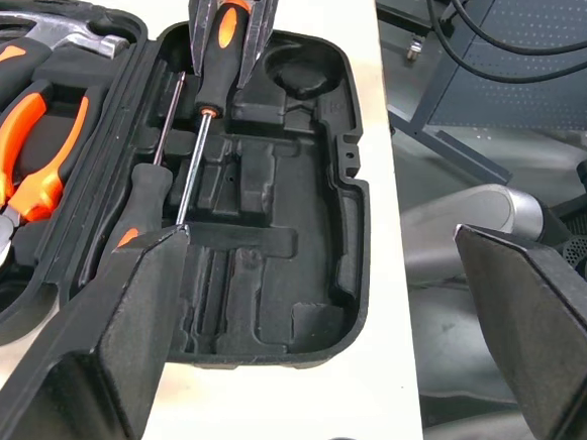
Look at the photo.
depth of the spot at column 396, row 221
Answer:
The spot at column 396, row 221 sits about 24.6 centimeters away.
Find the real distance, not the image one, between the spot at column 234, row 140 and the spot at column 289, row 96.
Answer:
They're about 6.4 centimeters apart.
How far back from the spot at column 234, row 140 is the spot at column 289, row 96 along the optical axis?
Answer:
About 3.9 centimeters.
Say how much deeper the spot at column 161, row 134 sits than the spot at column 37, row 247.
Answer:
5.3 centimeters farther.
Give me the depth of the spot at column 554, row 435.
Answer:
About 6.7 centimeters from the camera.
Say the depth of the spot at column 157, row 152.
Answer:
22.5 centimeters from the camera.
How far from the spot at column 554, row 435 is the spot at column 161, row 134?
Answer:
~22.4 centimeters
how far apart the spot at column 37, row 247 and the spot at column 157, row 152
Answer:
They're about 7.9 centimeters apart.
